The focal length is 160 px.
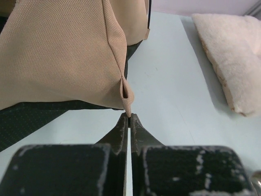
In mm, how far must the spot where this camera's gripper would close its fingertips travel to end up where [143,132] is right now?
52

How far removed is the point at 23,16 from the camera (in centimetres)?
10.8

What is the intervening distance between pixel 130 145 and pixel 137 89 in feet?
1.03

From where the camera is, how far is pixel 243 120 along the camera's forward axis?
47.5cm

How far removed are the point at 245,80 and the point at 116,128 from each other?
0.44 metres

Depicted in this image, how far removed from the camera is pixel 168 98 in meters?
0.42

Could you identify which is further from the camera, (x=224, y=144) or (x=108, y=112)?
(x=224, y=144)

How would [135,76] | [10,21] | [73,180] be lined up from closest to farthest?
[73,180] < [10,21] < [135,76]

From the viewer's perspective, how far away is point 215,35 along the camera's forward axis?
19.03 inches

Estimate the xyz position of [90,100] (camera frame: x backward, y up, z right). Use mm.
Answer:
(-150, -2, -39)

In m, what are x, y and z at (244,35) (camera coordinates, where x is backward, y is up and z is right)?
(-0.498, 0.203, 0.354)

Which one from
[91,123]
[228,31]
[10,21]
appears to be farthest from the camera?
[228,31]

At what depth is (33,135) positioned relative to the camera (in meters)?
0.29

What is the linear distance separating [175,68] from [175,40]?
115 mm

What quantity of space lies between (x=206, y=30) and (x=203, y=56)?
0.08 meters

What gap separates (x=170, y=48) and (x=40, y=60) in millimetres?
443

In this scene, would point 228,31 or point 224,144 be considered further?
point 228,31

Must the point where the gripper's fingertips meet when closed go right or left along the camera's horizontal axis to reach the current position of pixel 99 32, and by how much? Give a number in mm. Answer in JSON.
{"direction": "left", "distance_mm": 23}

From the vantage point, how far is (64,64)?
0.13 m

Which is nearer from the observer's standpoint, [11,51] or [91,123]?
[11,51]

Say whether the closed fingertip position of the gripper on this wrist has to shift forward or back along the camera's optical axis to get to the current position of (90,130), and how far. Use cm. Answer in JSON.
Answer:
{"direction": "forward", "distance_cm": 17.5}

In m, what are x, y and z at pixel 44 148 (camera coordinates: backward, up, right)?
(-0.035, -0.011, -0.019)

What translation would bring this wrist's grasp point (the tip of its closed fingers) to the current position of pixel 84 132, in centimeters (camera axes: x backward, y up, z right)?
(-17.0, -4.9, -9.3)

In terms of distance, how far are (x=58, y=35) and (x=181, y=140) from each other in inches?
13.75

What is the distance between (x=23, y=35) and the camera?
114 millimetres

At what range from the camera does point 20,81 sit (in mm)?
133

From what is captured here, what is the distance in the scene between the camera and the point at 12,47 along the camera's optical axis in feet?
0.39
